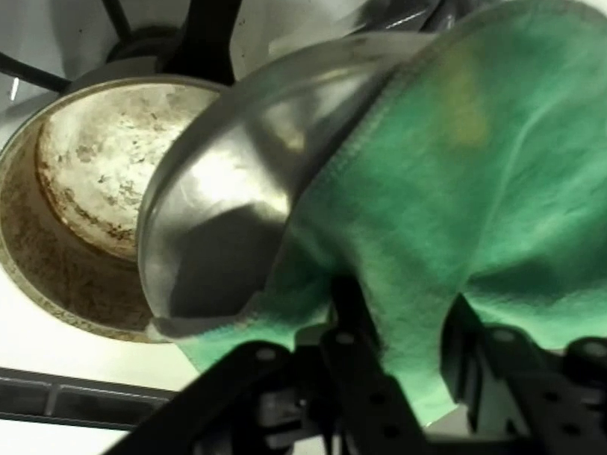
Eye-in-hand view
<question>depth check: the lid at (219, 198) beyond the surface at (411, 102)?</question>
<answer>yes</answer>
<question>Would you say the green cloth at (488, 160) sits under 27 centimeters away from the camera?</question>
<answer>yes</answer>
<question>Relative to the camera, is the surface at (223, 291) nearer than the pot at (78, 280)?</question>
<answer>yes</answer>
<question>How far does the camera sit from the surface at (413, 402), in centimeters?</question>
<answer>approx. 16.5 centimeters</answer>
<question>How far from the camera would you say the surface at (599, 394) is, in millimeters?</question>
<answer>approx. 115 millimeters</answer>
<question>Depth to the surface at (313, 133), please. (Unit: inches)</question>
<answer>approx. 5.5 inches</answer>
